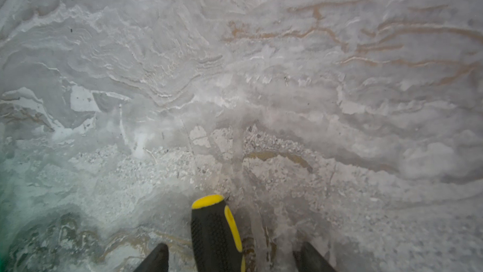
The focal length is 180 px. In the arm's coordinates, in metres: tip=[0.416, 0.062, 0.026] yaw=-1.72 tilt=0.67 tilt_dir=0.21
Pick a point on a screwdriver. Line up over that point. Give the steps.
Screwdriver: at (216, 243)
Where the gripper would land: (231, 252)
Error right in the picture ≈ -0.006 m
Error up in the picture ≈ 0.006 m
Picture right, in the arm's axes = (cos(yaw), sin(yaw)) = (cos(-1.72), sin(-1.72)) = (-0.149, -0.989)
Picture up, in the arm's axes = (-sin(yaw), cos(yaw)) = (0.989, -0.149)
Move = error right × picture right + error up × picture up = -0.006 × (-0.149, -0.989) + 0.006 × (0.989, -0.149) = (0.007, 0.005) m
New position = tip + move = (0.416, 0.062) + (0.007, 0.005) = (0.423, 0.067) m
Length of the move = √(0.007² + 0.005²) = 0.009 m
Lined up before moving (within 0.02 m)? 0.009 < 0.02, so yes
